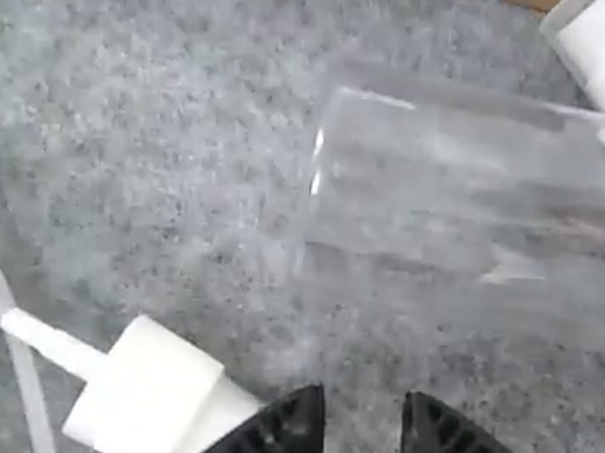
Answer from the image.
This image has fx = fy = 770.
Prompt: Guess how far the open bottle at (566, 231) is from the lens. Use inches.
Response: It's 6.2 in away.

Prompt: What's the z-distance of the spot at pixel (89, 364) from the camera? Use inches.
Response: That's 5.6 in.

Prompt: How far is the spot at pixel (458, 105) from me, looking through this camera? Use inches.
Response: It's 6.4 in away.

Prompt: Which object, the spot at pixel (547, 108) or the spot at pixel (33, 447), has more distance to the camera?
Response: The more distant is the spot at pixel (547, 108).

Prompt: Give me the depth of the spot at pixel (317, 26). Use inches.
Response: It's about 6.5 in away.

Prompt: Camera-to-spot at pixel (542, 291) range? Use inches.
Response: About 6.0 in.

